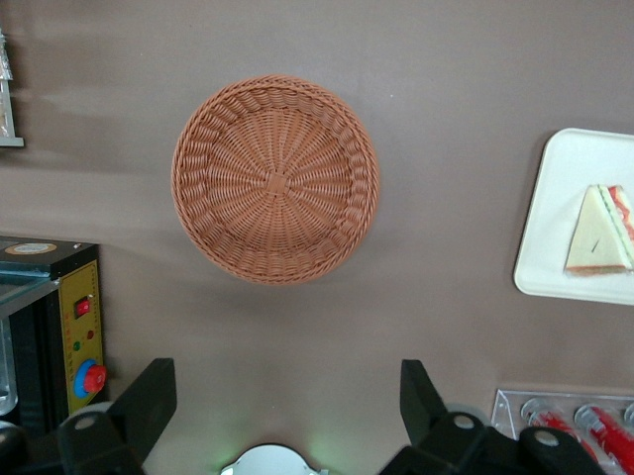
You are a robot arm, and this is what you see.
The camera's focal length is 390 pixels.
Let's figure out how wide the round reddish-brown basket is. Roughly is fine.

Somewhere near 29 cm.

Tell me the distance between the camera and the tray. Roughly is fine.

About 60 cm from the camera.

